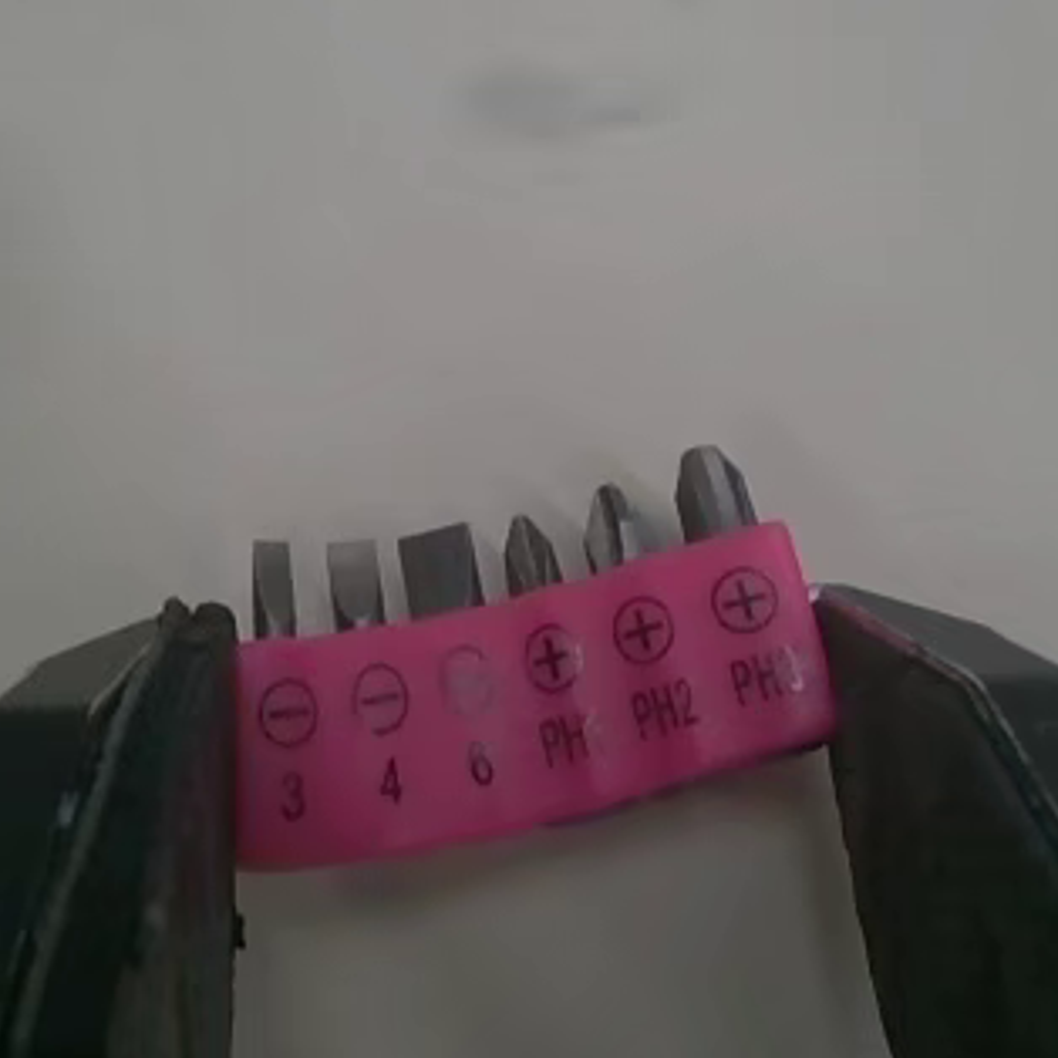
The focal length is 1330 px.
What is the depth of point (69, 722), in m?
0.072
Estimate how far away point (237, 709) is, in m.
0.094
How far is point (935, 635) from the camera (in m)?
0.084
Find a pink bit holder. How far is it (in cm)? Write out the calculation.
Position in the image: (510, 689)
Opposite edges: (498, 604), (549, 824)
Size in pixels = sqrt((549 - 498)**2 + (824 - 604)**2) = 226 px
Real size ~ 1.6 cm
Depth = focal length * real size / size in pixels = 1330 * 1.6 / 226 = 9.4 cm
